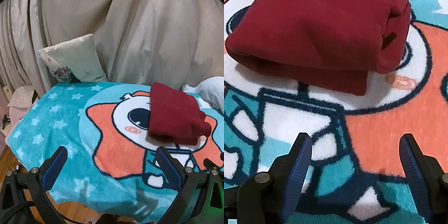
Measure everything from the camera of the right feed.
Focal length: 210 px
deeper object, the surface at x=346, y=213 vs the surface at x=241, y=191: the surface at x=346, y=213
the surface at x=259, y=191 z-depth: 7.5cm
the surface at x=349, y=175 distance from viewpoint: 18.5cm
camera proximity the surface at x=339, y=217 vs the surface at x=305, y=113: the surface at x=339, y=217
